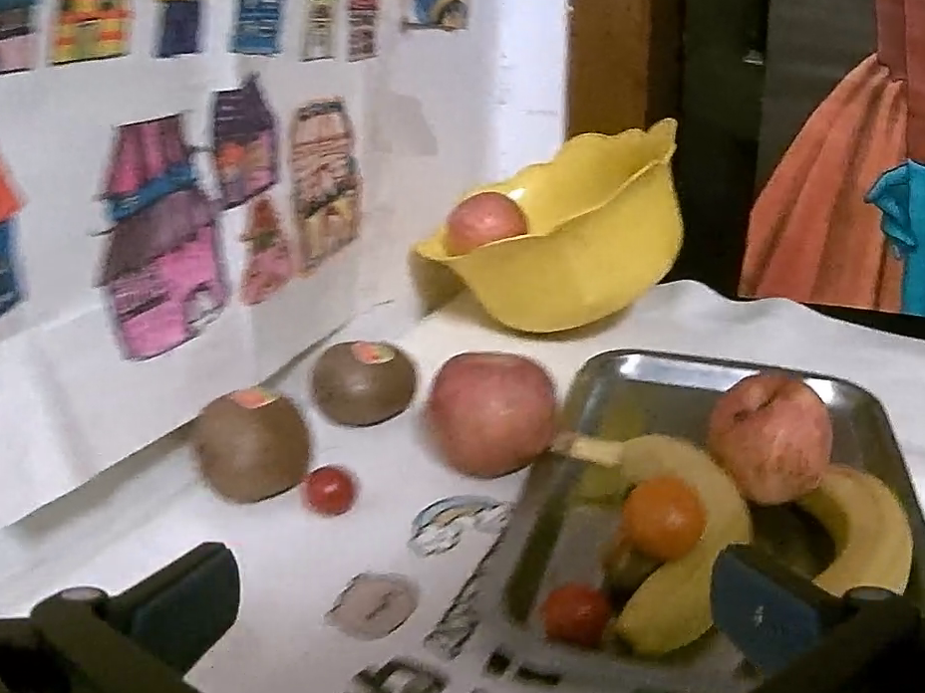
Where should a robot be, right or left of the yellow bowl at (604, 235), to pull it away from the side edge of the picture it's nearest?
left
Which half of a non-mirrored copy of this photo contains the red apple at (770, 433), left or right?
right
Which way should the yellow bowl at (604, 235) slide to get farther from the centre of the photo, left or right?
right
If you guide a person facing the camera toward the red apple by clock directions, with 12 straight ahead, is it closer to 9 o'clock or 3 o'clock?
9 o'clock
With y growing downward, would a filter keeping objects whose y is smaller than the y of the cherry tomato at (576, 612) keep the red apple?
yes
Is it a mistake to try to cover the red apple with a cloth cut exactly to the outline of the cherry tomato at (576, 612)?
yes
